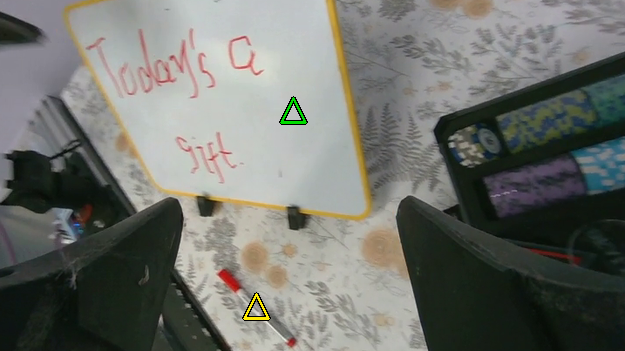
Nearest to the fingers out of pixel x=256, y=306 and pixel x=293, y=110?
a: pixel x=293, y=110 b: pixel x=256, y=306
a

